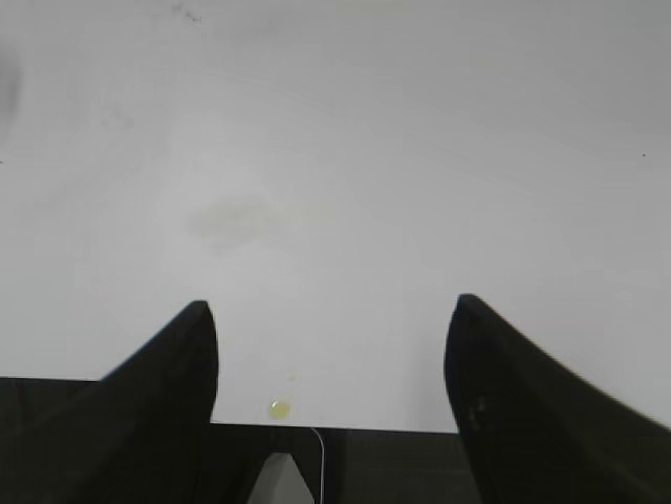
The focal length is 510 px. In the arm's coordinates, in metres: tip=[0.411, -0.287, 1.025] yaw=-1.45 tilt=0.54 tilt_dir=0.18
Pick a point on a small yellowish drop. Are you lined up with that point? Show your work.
Small yellowish drop: pixel (278, 410)
Going straight down, the gripper lands at: (338, 307)
Gap right in the image ≈ -0.043 m
Gap up in the image ≈ -0.069 m
Image right, in the arm's axes = (cos(yaw), sin(yaw)) = (cos(-1.45), sin(-1.45)) = (0.121, -0.993)
Image up, in the arm's axes = (-sin(yaw), cos(yaw)) = (0.993, 0.121)
Move = gap right × image right + gap up × image up = -0.043 × (0.121, -0.993) + (-0.069) × (0.993, 0.121) = (-0.074, 0.034) m
Goal = tip + move = (0.411, -0.287) + (-0.074, 0.034) = (0.337, -0.253) m
Length of the move = √((-0.074)² + 0.034²) = 0.081 m
Lined up (within 0.02 m)? 0.081 ≥ 0.02, so no
